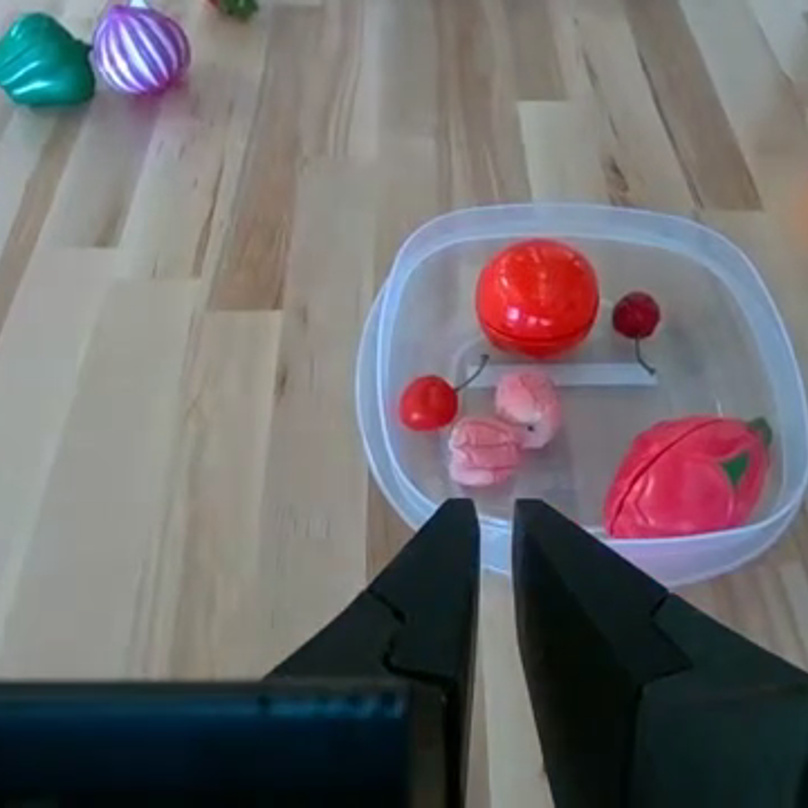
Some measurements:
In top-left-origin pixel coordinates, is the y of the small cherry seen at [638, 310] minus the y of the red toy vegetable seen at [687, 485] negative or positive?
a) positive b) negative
b) negative
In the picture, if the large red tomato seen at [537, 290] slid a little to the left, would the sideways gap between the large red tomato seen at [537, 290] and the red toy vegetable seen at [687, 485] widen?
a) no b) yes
b) yes
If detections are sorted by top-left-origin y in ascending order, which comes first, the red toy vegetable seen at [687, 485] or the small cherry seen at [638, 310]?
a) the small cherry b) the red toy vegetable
a) the small cherry
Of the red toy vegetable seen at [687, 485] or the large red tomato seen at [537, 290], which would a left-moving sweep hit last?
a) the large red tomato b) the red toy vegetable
a) the large red tomato
